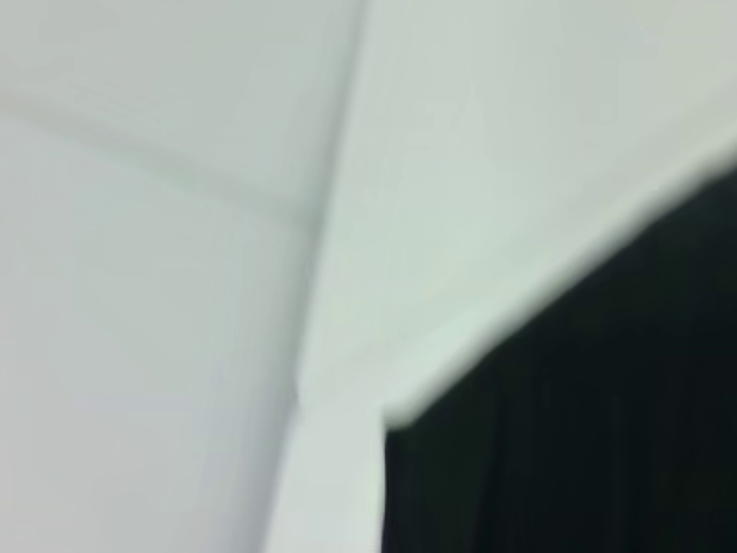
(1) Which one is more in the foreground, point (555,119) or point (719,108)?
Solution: point (719,108)
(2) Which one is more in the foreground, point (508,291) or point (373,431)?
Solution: point (508,291)
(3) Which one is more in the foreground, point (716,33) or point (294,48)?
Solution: point (716,33)
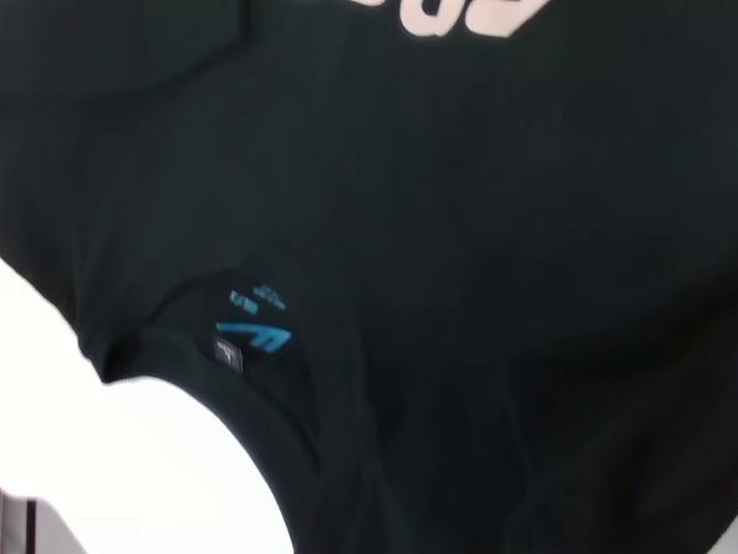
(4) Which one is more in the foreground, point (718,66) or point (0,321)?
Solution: point (718,66)
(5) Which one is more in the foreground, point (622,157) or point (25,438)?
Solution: point (622,157)
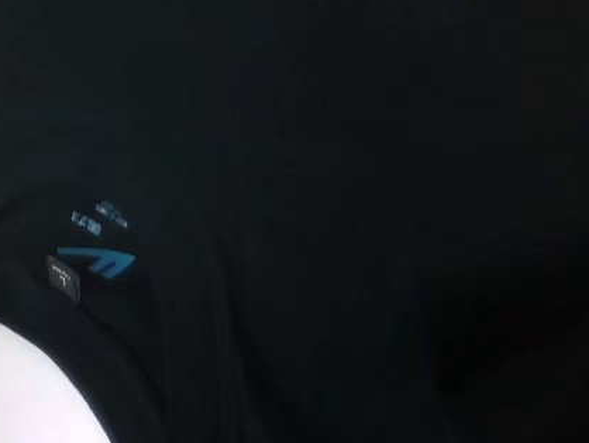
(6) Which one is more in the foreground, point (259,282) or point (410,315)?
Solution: point (410,315)
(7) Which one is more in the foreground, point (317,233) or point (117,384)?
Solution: point (317,233)
